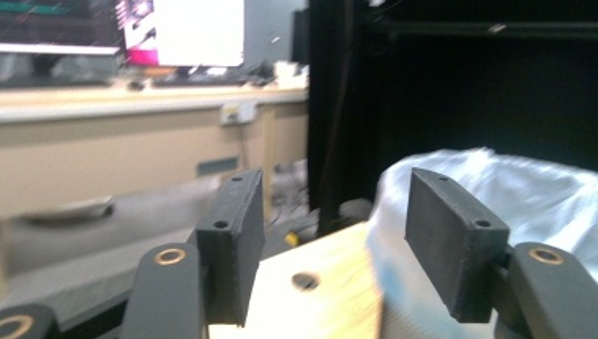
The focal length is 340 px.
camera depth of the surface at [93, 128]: 1.31 m
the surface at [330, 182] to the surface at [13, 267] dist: 1.44 m
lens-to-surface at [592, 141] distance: 0.97 m
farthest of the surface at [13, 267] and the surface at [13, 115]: the surface at [13, 267]
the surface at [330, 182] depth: 1.67 m
